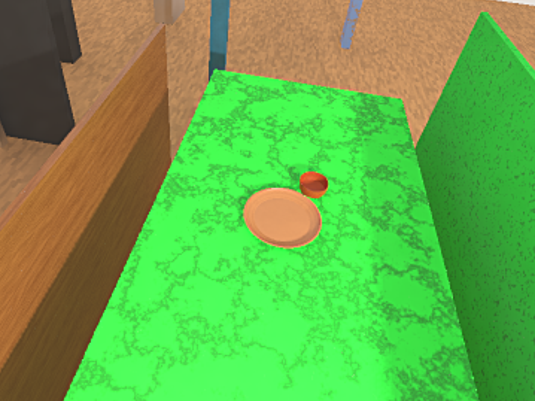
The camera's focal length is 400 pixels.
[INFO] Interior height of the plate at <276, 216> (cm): 1.2
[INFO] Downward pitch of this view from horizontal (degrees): 46
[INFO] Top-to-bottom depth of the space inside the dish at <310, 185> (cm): 2.6
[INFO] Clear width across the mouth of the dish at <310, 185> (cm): 7.4
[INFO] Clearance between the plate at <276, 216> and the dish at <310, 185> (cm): 1.2
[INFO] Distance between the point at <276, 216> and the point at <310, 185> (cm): 15.5
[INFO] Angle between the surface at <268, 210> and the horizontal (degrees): 0
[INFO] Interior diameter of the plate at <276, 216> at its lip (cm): 18.4
